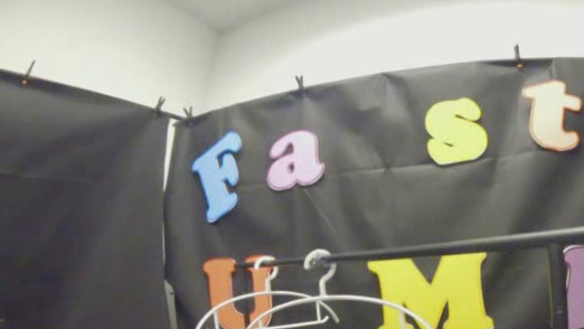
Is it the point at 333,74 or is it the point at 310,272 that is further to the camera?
the point at 333,74

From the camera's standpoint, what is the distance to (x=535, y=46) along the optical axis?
1072 millimetres

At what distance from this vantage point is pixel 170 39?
2.409 meters

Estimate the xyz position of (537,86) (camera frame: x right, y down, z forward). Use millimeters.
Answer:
(778, -344, 975)

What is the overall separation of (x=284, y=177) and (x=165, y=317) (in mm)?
771

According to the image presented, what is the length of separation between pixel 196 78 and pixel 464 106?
195.6 centimetres

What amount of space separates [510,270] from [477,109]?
610 millimetres

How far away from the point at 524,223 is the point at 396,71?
78.1 centimetres

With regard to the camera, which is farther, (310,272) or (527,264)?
(310,272)

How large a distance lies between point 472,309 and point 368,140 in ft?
2.333

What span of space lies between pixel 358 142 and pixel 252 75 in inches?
46.47

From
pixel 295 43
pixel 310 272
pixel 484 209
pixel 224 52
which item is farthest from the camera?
pixel 224 52

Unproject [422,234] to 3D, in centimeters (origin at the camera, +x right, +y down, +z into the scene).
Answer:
(38.4, 23.4, 98.8)

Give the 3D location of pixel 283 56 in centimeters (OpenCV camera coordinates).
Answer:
(-9.3, -73.1, 208.0)

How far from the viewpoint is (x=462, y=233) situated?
93.1 centimetres

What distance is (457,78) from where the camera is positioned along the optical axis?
1142mm

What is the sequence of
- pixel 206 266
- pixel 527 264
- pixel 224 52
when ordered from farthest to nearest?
pixel 224 52 → pixel 206 266 → pixel 527 264

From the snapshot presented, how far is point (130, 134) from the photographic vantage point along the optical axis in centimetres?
145.7

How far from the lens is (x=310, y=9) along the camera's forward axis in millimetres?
2192

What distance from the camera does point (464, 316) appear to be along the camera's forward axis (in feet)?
2.686

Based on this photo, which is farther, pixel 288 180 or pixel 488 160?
pixel 288 180

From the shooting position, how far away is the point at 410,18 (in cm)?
175.1

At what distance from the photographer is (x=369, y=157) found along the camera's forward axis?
1179mm
